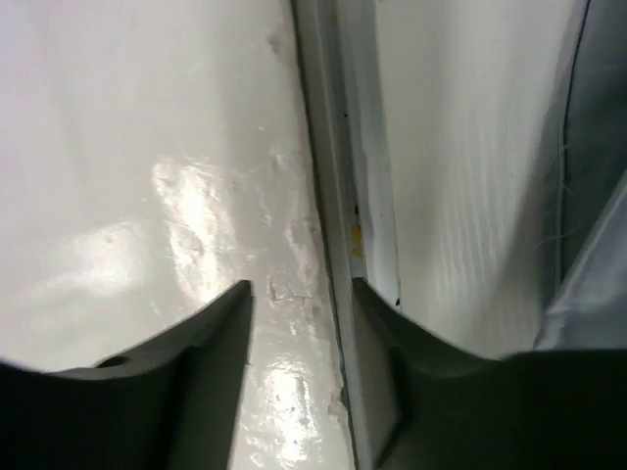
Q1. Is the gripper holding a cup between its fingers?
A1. No, there is no cup between the gripper's fingers.

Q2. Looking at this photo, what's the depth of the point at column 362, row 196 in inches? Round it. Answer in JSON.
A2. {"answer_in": 6}

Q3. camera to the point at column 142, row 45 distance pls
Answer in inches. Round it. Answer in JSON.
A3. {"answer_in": 7}

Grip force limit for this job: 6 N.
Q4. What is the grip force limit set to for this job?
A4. 6 N

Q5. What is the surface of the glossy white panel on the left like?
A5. Shiny, with bumpy, uneven patches

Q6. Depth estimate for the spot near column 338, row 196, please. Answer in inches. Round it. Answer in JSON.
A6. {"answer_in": 7}

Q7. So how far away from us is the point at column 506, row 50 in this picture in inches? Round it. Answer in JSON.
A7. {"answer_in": 5}

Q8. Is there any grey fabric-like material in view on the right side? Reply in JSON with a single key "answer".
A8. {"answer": "yes"}

